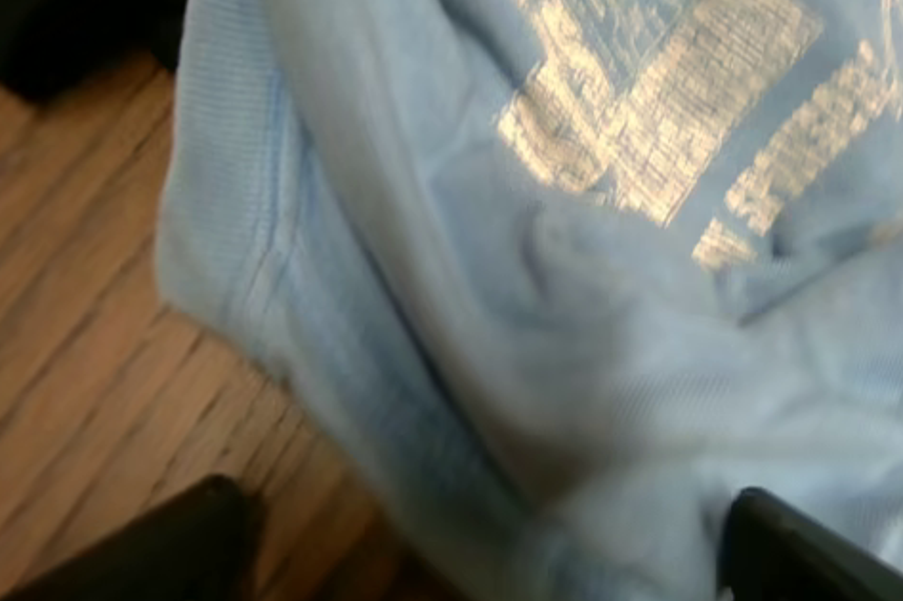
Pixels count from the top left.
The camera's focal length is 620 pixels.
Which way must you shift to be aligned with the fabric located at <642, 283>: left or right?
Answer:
right
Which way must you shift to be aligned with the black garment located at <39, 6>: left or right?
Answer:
left
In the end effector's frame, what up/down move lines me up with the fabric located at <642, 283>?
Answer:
up 1.2 in
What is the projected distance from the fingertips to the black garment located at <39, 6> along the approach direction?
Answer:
approximately 1.6 in
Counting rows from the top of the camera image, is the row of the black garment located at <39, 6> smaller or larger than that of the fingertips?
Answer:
smaller
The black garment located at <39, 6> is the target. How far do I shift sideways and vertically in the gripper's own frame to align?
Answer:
left 2.9 in; up 2.8 in
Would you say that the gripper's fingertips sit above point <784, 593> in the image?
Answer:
yes
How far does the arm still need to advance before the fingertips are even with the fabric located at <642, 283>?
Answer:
approximately 0.8 in
